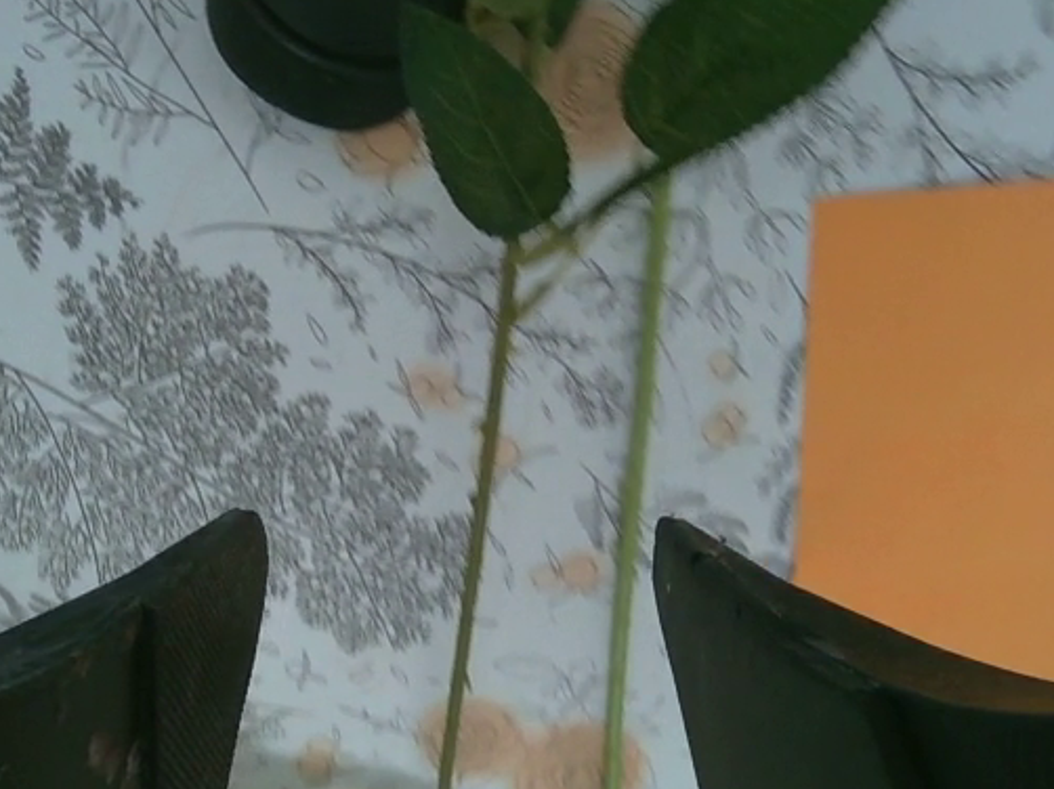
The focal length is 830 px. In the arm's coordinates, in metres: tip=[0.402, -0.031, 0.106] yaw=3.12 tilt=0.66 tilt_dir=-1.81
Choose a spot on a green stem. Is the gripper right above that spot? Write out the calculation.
Green stem: pixel (507, 315)
Going straight down, the gripper lands at: (407, 423)
Gap right in the image ≈ 0.028 m
Gap up in the image ≈ 0.030 m
Image right, in the arm's axes = (cos(yaw), sin(yaw)) = (cos(3.12), sin(3.12)) = (-1.000, 0.022)
Image up, in the arm's axes = (-sin(yaw), cos(yaw)) = (-0.022, -1.000)
Move = gap right × image right + gap up × image up = 0.028 × (-1.000, 0.022) + 0.030 × (-0.022, -1.000) = (-0.029, -0.029) m
Goal = tip + move = (0.402, -0.031) + (-0.029, -0.029) = (0.373, -0.060) m
Distance to move = √((-0.029)² + (-0.029)²) = 0.041 m
Lined up (within 0.02 m)? 0.041 ≥ 0.02, so no
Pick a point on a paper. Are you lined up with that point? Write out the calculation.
Paper: pixel (964, 515)
Going straight down, the gripper lands at: (407, 423)
Gap right in the image ≈ 0.182 m
Gap up in the image ≈ -0.038 m
Image right, in the arm's axes = (cos(yaw), sin(yaw)) = (cos(3.12), sin(3.12)) = (-1.000, 0.022)
Image up, in the arm's axes = (-sin(yaw), cos(yaw)) = (-0.022, -1.000)
Move = gap right × image right + gap up × image up = 0.182 × (-1.000, 0.022) + (-0.038) × (-0.022, -1.000) = (-0.181, 0.042) m
Goal = tip + move = (0.402, -0.031) + (-0.181, 0.042) = (0.221, 0.011) m
Distance to move = √((-0.181)² + 0.042²) = 0.186 m
Lined up (within 0.02 m)? 0.186 ≥ 0.02, so no
